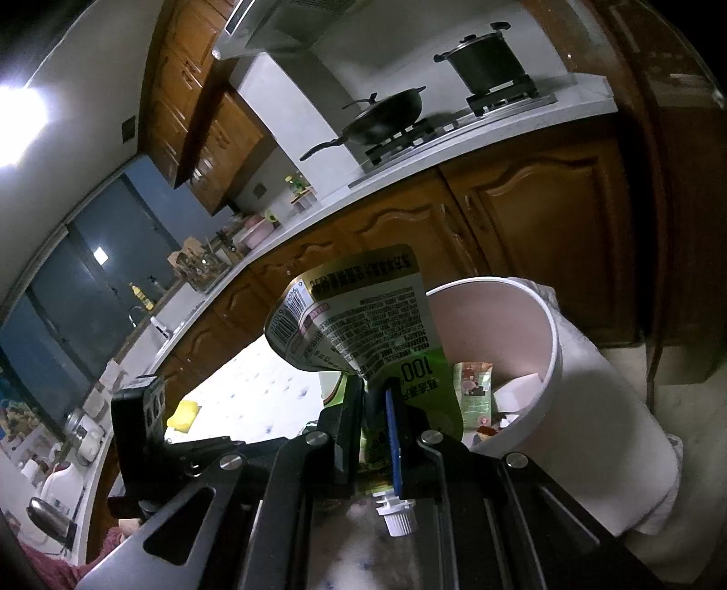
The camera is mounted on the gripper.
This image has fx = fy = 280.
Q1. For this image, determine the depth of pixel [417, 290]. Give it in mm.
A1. 117 millimetres.

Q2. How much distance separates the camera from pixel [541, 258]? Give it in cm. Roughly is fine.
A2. 62 centimetres.

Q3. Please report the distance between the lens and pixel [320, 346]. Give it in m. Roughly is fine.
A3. 0.11 metres.

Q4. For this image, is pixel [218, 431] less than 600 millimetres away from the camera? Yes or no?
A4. Yes.

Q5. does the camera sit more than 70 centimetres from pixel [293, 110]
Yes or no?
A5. Yes.

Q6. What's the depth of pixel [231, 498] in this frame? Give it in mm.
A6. 52 millimetres.

